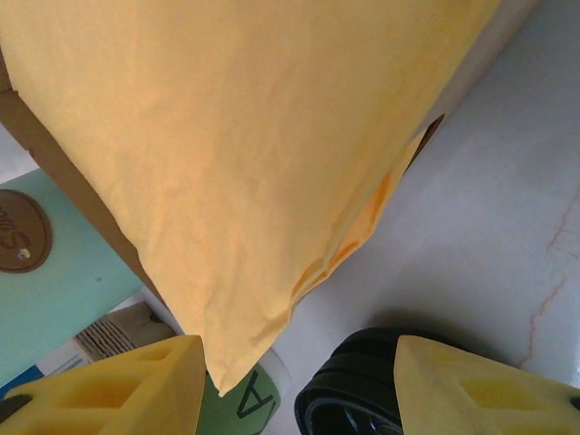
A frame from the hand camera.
Prompt: Has the spot at pixel (340,400) got more than 0.2 metres of space between it and the camera?
A: No B: Yes
Response: A: No

Prompt: Let me know the depth of the spot at pixel (329,186).
A: 0.095 metres B: 0.161 metres C: 0.057 metres D: 0.271 metres
Response: A: 0.095 metres

Prompt: Which is closest to the camera between the spot at pixel (0,222) and the spot at pixel (357,251)?
A: the spot at pixel (0,222) B: the spot at pixel (357,251)
Response: B: the spot at pixel (357,251)

Prompt: Kindly provide the distance between the spot at pixel (357,251) and the spot at pixel (575,77).
A: 0.096 metres B: 0.158 metres
Response: A: 0.096 metres

